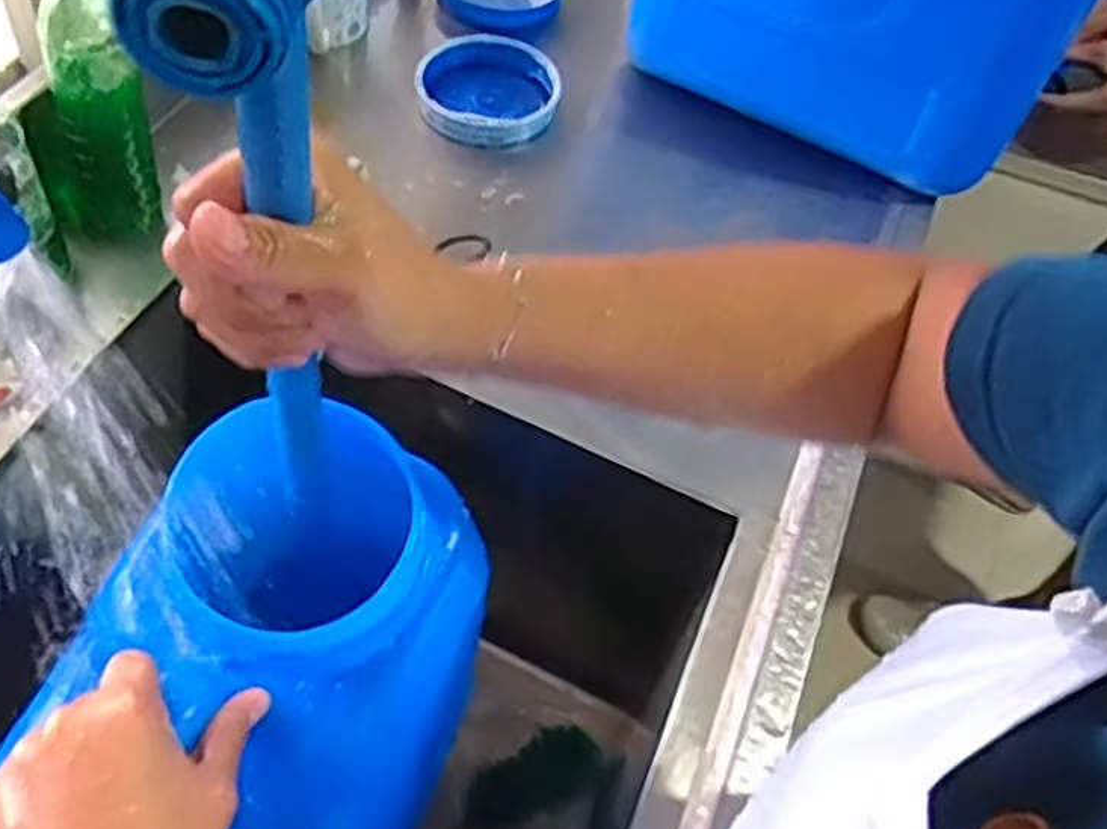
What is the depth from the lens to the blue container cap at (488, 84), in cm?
86.7
